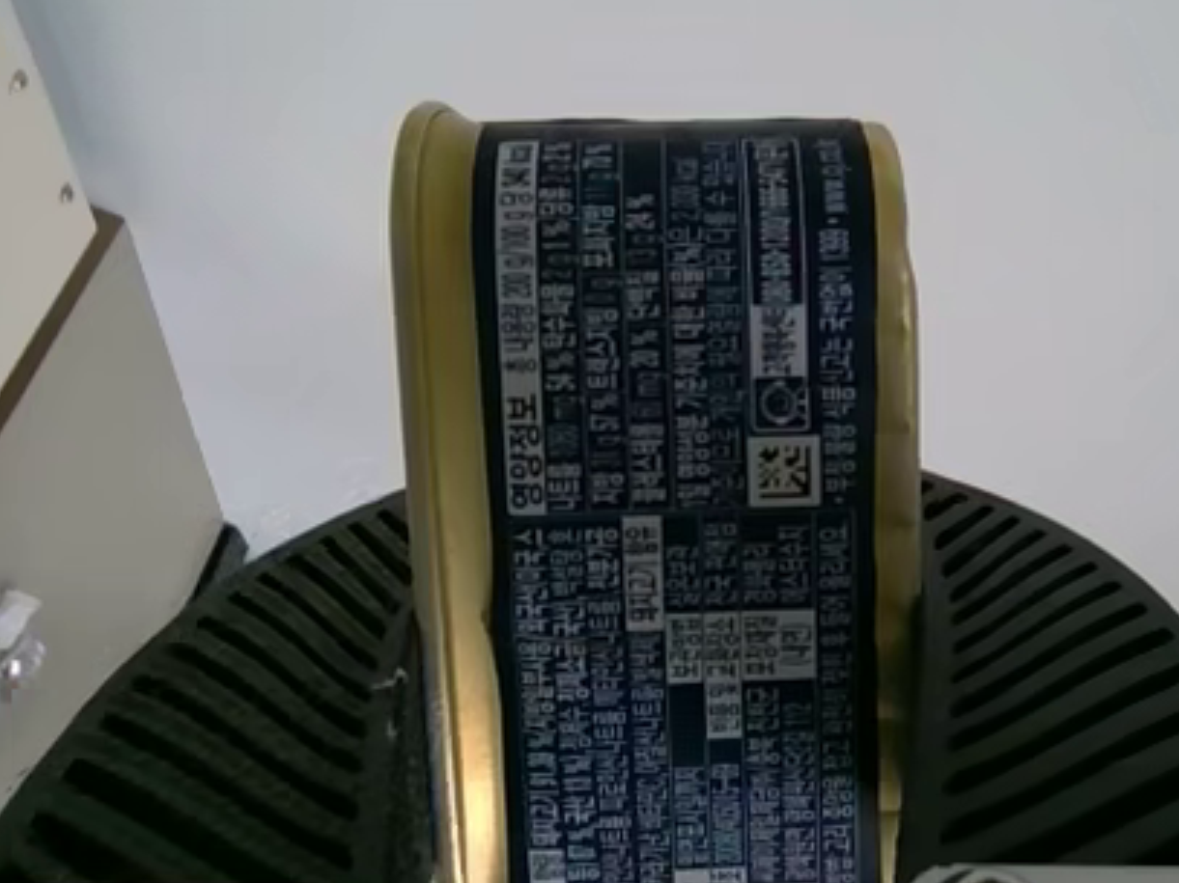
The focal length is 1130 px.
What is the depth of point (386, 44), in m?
0.74
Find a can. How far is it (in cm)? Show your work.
Pixel: (653, 319)
Endpoints: (411, 552), (917, 517)
Size in pixels = √((917 − 411)² + (552 − 517)²) = 507 px
True size ≈ 4.7 cm
Distance from the camera = focal length × true size / size in pixels = 1130 × 4.7 / 507 = 10.5 cm
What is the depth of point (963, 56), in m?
0.66
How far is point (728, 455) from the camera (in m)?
0.10
